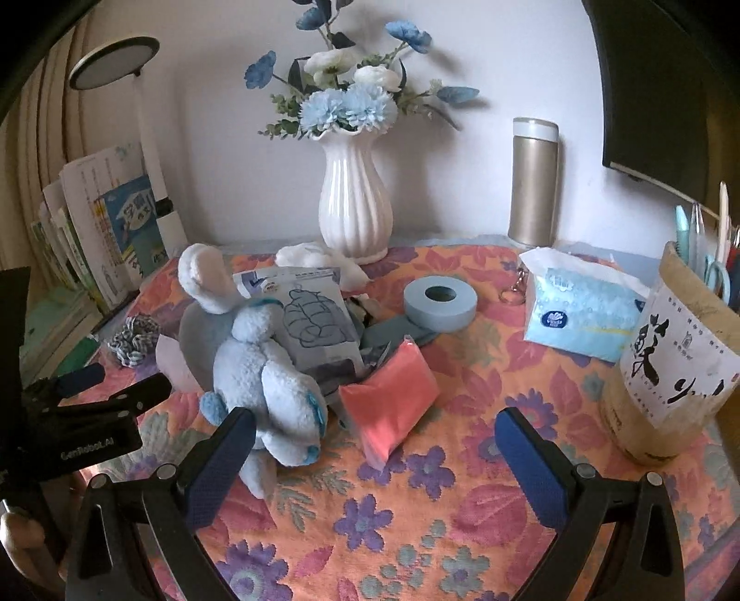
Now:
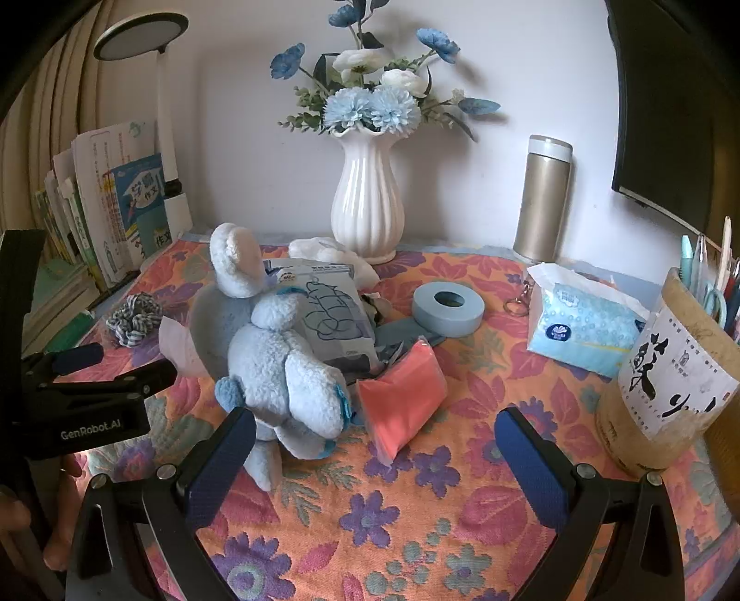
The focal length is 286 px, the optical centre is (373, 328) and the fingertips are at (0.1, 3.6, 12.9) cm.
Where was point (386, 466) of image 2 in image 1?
[377, 470]
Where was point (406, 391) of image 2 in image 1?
[393, 393]
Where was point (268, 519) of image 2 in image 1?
[266, 526]
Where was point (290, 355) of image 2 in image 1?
[266, 365]
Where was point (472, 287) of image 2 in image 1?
[465, 279]
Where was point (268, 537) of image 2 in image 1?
[266, 543]
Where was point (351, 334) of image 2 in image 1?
[335, 340]
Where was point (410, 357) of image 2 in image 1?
[396, 357]
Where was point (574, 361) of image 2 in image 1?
[574, 347]
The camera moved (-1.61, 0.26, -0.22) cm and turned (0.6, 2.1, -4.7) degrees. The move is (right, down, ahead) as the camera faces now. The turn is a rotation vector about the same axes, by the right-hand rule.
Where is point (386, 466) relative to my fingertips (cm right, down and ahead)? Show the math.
In image 1: (377, 470)
Lens distortion: small
Corrected for the turn = (377, 470) rotated by (-0.6, -2.1, 4.7) degrees = (355, 473)
Disparity in x = 355 - 386 = -31 px
Pixels from centre = 355 - 373 = -18 px
Depth = (focal length × move right - pixels from centre × move ahead) / disparity = (286 × (-1.61) - (-18) × (-0.22)) / (-31) = (-460.46 - 3.96) / (-31) = -464.42 / (-31) = 15.0 cm
Right of the camera ≈ 0.8 cm
Down from the camera ≈ 7.9 cm
Offset = (right, down, depth) - fingertips = (0.8, 7.9, 15.0) - (0.1, 3.6, 12.9) = (0.7, 4.3, 2.1) cm
Would the fingertips close on that exact spot? no
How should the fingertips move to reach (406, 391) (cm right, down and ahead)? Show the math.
In image 1: (393, 393)
Lens distortion: small
Corrected for the turn = (393, 393) rotated by (-0.6, -2.1, 4.7) degrees = (377, 397)
Disparity in x = 377 - 406 = -29 px
Pixels from centre = 377 - 373 = 4 px
Depth = (focal length × move right - pixels from centre × move ahead) / disparity = (286 × (-1.61) - 4 × (-0.22)) / (-29) = (-460.46 - (-0.88)) / (-29) = -459.58 / (-29) = 15.8 cm
Right of the camera = (x - centre x) × depth / focal length = (406 - 373) × 15.8 / 286 = 1.8 cm
Down from the camera = (y - centre y) × depth / focal length = (391 - 328) × 15.8 / 286 = 3.5 cm
Offset = (right, down, depth) - fingertips = (1.8, 3.5, 15.8) - (0.1, 3.6, 12.9) = (1.7, -0.1, 2.9) cm
Would the fingertips close on that exact spot? no
